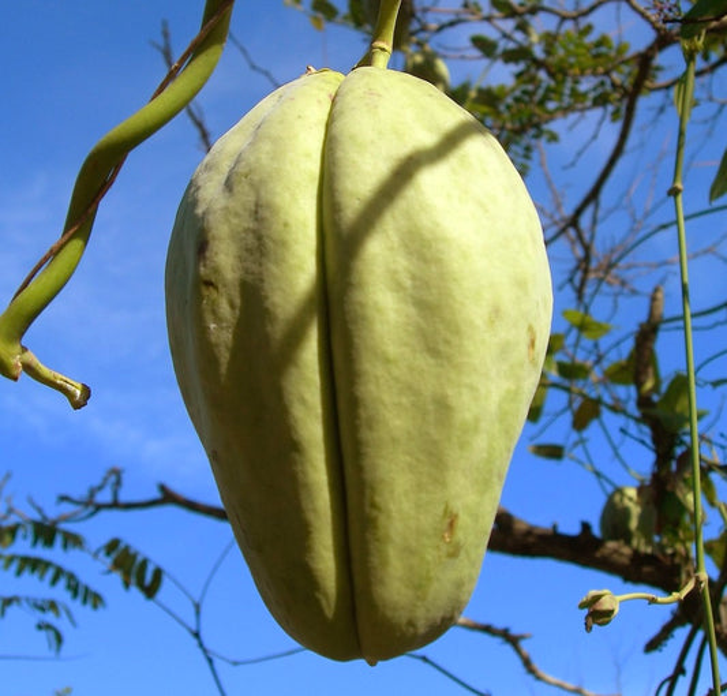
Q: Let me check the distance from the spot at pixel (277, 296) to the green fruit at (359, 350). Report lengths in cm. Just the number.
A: 2.0
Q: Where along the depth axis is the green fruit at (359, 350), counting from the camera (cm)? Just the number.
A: 29.9
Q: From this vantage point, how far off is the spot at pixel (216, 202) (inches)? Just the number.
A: 12.3
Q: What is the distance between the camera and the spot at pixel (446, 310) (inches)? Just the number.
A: 11.8
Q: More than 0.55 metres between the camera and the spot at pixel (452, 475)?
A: No
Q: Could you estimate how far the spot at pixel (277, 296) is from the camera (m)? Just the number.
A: 0.301
